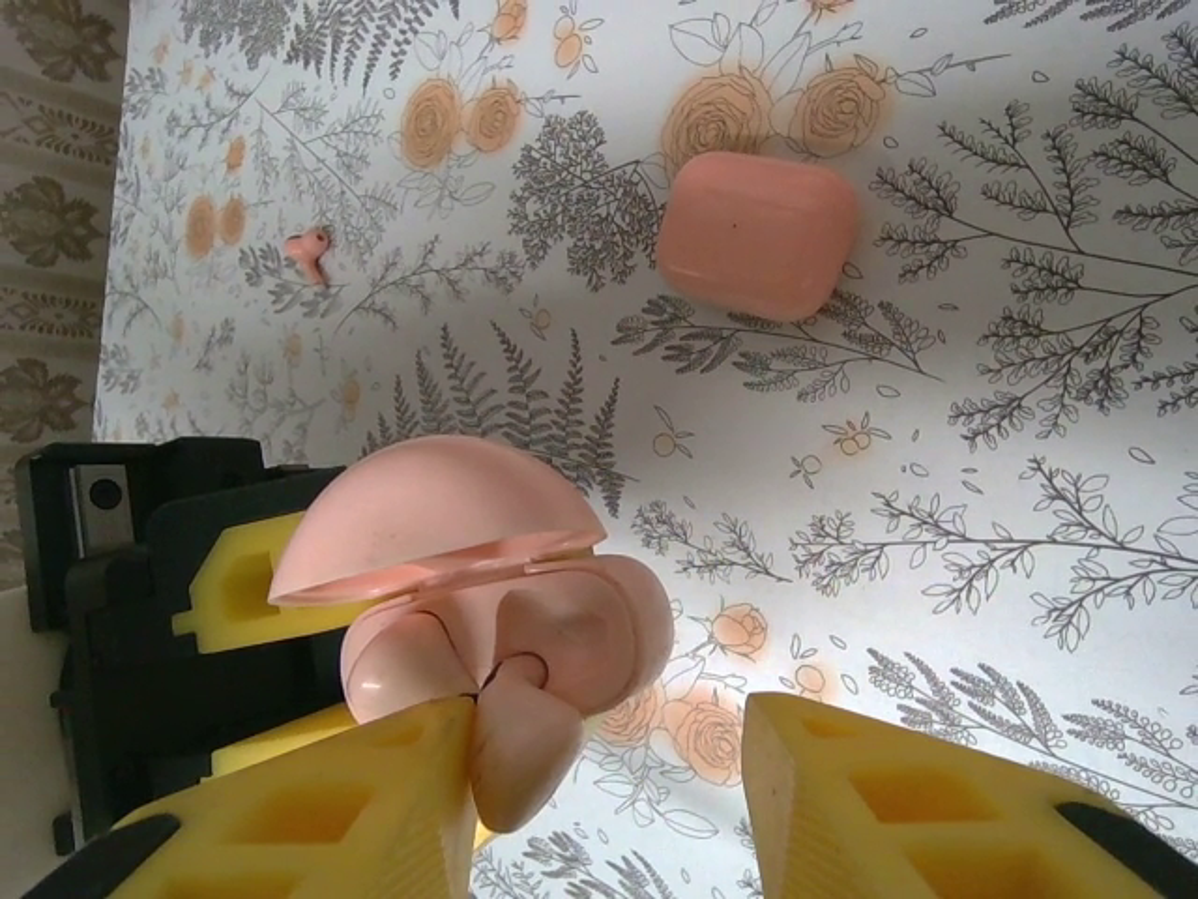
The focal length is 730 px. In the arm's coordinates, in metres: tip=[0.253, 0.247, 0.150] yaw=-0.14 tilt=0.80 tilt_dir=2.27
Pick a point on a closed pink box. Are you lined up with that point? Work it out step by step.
Closed pink box: pixel (759, 235)
Going straight down, the gripper lands at: (613, 727)
Offset right in the image ~ -0.030 m (measured in the arm's xy plane; from this camera angle, the point appears right of the landing spot)
Offset up in the image ~ 0.103 m
Image right, in the arm's axes = (cos(yaw), sin(yaw)) = (cos(-0.14), sin(-0.14)) = (0.990, -0.140)
Image up, in the arm's axes = (-sin(yaw), cos(yaw)) = (0.140, 0.990)
Move = offset right * image right + offset up * image up = -0.030 * (0.990, -0.140) + 0.103 * (0.140, 0.990) = (-0.015, 0.106) m
Target = tip + move = (0.253, 0.247) + (-0.015, 0.106) = (0.238, 0.353) m
Distance to move = sqrt((-0.015)**2 + 0.106**2) = 0.107 m
Lined up (within 0.02 m)? 0.107 >= 0.02, so no
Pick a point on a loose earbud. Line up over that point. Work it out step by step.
Loose earbud: pixel (309, 250)
Going straight down, the gripper lands at: (613, 727)
Offset right in the image ~ -0.276 m
Offset up in the image ~ 0.155 m
Image right, in the arm's axes = (cos(yaw), sin(yaw)) = (cos(-0.14), sin(-0.14)) = (0.990, -0.140)
Image up, in the arm's axes = (-sin(yaw), cos(yaw)) = (0.140, 0.990)
Move = offset right * image right + offset up * image up = -0.276 * (0.990, -0.140) + 0.155 * (0.140, 0.990) = (-0.252, 0.192) m
Target = tip + move = (0.253, 0.247) + (-0.252, 0.192) = (0.001, 0.439) m
Distance to move = sqrt((-0.252)**2 + 0.192**2) = 0.317 m
Lined up before the move (within 0.02 m)? 0.317 >= 0.02, so no
